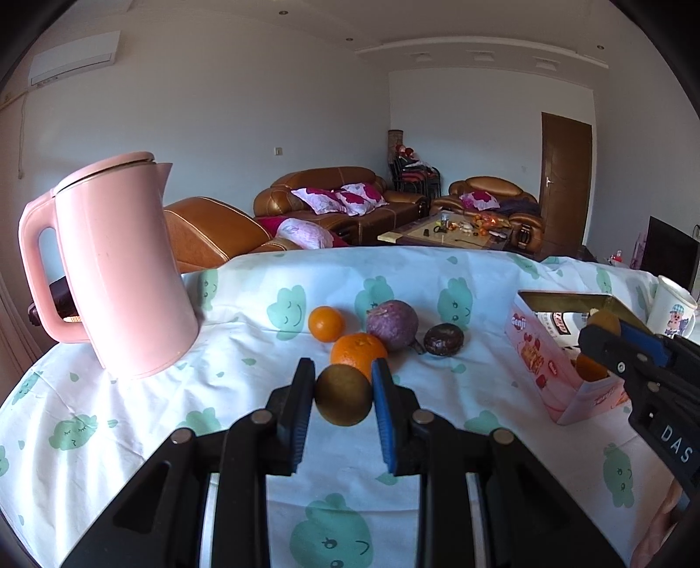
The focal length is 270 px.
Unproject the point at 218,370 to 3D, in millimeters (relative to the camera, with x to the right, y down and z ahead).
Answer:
(-112, 65, 220)

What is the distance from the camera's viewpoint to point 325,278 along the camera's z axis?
0.292 meters

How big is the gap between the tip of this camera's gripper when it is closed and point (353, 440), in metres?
0.072

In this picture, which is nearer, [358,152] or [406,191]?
[358,152]

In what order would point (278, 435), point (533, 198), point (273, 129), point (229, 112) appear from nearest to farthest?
point (278, 435), point (229, 112), point (273, 129), point (533, 198)

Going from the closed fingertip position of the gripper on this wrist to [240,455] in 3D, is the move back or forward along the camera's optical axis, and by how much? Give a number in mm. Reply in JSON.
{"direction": "back", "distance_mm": 73}

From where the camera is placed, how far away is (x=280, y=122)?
7.650ft

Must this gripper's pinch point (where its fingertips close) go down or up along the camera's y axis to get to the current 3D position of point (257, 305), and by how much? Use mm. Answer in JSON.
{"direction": "up", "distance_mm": 28}

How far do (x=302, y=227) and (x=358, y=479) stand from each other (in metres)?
1.267

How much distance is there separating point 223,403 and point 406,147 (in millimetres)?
4530

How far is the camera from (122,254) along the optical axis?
17.5 centimetres

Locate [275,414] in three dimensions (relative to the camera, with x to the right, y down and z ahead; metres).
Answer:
(-0.021, 0.037, 0.078)

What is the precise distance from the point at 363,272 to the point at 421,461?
0.238 meters

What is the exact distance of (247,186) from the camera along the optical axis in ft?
7.575

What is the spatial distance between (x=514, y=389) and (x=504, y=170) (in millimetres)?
4379

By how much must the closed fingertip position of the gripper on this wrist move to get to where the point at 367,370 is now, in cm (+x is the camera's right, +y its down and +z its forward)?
(2.0, 2.0, 7.0)

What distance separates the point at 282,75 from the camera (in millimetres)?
2098

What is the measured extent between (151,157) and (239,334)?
210mm

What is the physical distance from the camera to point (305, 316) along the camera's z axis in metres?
0.288

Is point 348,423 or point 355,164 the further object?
point 355,164

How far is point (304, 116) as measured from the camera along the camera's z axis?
2.546 meters

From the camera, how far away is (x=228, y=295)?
0.300 m

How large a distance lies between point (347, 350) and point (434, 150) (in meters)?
4.579

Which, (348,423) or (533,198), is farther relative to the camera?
(533,198)

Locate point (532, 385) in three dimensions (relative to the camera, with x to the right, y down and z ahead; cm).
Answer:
(17.4, 7.9, 19.0)

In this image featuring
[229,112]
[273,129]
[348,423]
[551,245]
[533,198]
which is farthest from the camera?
[551,245]

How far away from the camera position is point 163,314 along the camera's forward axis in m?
0.226
